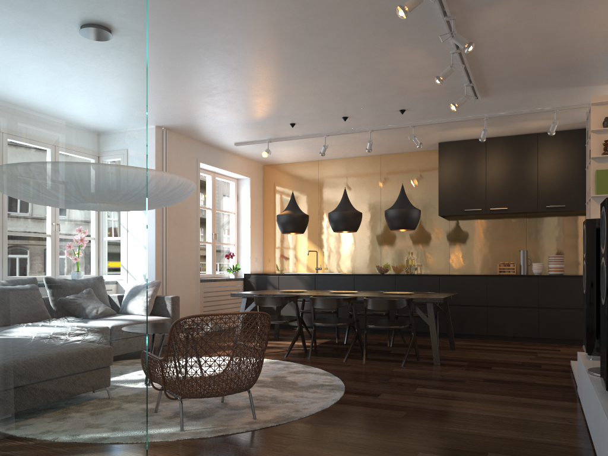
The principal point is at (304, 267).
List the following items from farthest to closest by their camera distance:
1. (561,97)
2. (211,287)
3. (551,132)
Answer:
1. (211,287)
2. (551,132)
3. (561,97)

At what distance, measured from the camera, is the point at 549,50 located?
14.3 ft

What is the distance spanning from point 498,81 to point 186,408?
4138 millimetres

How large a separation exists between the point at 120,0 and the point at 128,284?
129cm

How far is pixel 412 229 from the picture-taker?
5929mm

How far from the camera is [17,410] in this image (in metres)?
2.67

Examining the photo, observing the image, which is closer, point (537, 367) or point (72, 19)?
point (72, 19)

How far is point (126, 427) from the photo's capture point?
7.81 ft

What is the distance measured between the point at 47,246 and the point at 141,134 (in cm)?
77

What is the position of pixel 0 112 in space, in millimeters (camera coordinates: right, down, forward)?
(-1578, -805, 2727)

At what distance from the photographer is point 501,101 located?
224 inches

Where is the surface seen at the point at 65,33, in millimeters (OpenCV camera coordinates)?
(-1151, -1129, 2535)

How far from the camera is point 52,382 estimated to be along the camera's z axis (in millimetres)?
2571

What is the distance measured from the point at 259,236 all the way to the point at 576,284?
16.3 ft

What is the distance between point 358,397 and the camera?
13.0ft

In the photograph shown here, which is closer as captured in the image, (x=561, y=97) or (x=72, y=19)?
(x=72, y=19)

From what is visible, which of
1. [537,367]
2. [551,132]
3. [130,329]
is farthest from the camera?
[551,132]

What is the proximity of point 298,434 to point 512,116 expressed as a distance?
4.93 m

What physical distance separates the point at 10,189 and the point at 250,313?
1.45 meters

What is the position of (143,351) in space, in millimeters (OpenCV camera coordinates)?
(-713, 375, 2338)

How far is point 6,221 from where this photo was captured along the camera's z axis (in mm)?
2706

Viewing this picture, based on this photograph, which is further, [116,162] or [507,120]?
[507,120]

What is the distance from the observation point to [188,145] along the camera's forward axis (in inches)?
287
